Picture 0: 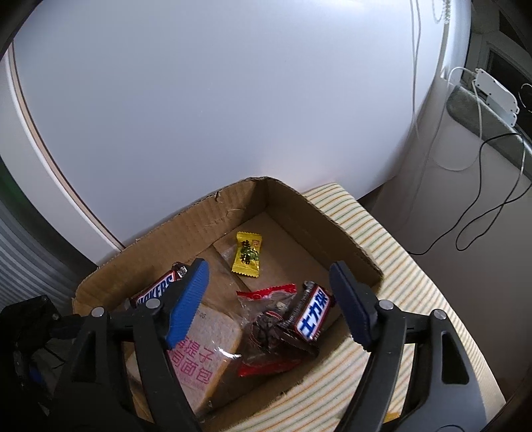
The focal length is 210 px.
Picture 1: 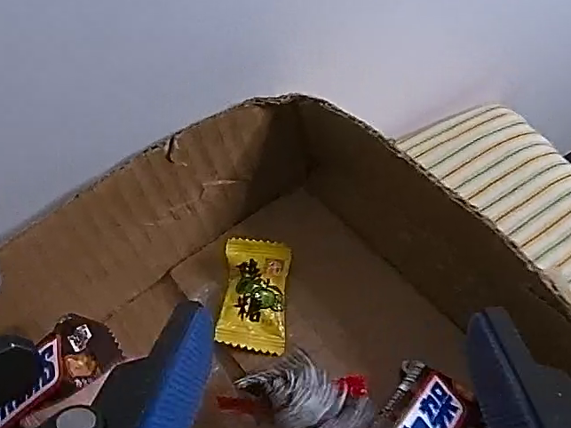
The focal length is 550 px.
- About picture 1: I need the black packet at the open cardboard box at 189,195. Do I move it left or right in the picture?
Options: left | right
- left
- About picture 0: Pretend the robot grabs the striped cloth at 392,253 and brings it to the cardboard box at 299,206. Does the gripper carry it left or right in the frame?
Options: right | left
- left
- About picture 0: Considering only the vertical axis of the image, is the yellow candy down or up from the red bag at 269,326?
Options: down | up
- up
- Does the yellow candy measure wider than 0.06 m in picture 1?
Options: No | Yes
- No
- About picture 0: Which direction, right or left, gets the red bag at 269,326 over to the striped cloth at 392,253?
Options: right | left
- right
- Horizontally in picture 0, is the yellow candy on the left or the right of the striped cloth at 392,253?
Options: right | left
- left
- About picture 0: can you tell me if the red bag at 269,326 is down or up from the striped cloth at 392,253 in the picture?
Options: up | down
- down
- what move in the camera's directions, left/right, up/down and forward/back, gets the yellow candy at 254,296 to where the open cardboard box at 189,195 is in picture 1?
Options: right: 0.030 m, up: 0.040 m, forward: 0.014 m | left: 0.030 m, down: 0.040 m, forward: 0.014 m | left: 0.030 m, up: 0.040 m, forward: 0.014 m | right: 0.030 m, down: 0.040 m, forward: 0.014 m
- left: 0.030 m, up: 0.040 m, forward: 0.014 m
